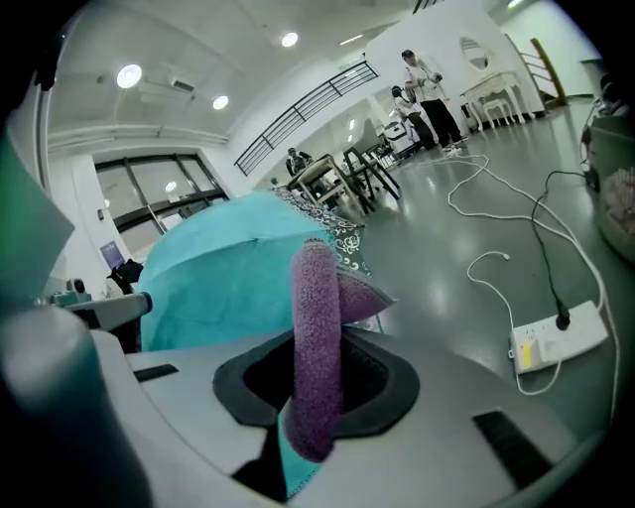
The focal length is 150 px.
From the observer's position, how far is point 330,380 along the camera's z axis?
0.076 metres

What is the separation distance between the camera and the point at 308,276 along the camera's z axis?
0.295 feet

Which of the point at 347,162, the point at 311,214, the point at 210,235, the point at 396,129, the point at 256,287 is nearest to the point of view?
the point at 256,287

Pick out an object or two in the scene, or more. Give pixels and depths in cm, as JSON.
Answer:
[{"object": "cloth", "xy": [316, 326], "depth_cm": 7.9}]

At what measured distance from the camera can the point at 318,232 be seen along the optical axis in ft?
0.838

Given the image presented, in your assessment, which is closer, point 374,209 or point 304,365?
point 304,365

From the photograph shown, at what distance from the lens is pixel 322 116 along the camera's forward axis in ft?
13.254

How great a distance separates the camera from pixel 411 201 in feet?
3.559

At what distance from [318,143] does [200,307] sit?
22.275ft

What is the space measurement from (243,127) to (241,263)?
709.8cm

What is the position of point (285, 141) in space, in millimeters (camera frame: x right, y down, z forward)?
(-1246, -3965, 4593)

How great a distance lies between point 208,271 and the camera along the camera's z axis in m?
0.182

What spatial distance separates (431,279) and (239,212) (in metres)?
0.630

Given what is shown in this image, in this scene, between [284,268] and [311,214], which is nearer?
[284,268]

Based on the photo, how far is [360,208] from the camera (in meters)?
1.454

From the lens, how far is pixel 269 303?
7.52 inches

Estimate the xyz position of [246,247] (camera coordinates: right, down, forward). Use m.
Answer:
(-0.109, -0.006, 0.209)

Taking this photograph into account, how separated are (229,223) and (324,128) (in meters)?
5.986
